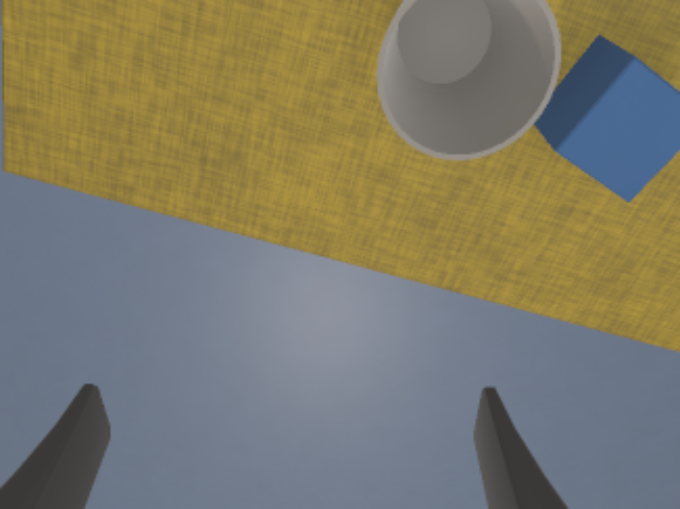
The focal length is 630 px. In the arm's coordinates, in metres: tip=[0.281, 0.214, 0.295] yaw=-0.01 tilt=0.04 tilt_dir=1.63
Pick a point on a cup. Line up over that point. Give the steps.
Cup: at (468, 63)
Where the gripper would land: (325, 59)
Error right in the picture ≈ 0.088 m
Error up in the picture ≈ -0.001 m
Picture right, in the arm's axes = (cos(yaw), sin(yaw)) = (cos(-0.01), sin(-0.01)) = (1.000, -0.010)
Picture up, in the arm's axes = (-sin(yaw), cos(yaw)) = (0.010, 1.000)
Move = error right × picture right + error up × picture up = 0.088 × (1.000, -0.010) + (-0.001) × (0.010, 1.000) = (0.088, -0.002) m
Target = tip + move = (0.281, 0.214) + (0.088, -0.002) = (0.369, 0.212) m
Length of the move = √(0.088² + (-0.002)²) = 0.088 m
Lined up before the move (within 0.02 m)? 0.088 ≥ 0.02, so no
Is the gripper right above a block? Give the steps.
Block: at (618, 119)
Where the gripper would land: (325, 59)
Error right in the picture ≈ 0.164 m
Error up in the picture ≈ -0.017 m
Picture right, in the arm's axes = (cos(yaw), sin(yaw)) = (cos(-0.01), sin(-0.01)) = (1.000, -0.010)
Picture up, in the arm's axes = (-sin(yaw), cos(yaw)) = (0.010, 1.000)
Move = error right × picture right + error up × picture up = 0.164 × (1.000, -0.010) + (-0.017) × (0.010, 1.000) = (0.164, -0.019) m
Target = tip + move = (0.281, 0.214) + (0.164, -0.019) = (0.445, 0.195) m
Length of the move = √(0.164² + (-0.019)²) = 0.165 m
Lined up (within 0.02 m)? 0.165 ≥ 0.02, so no
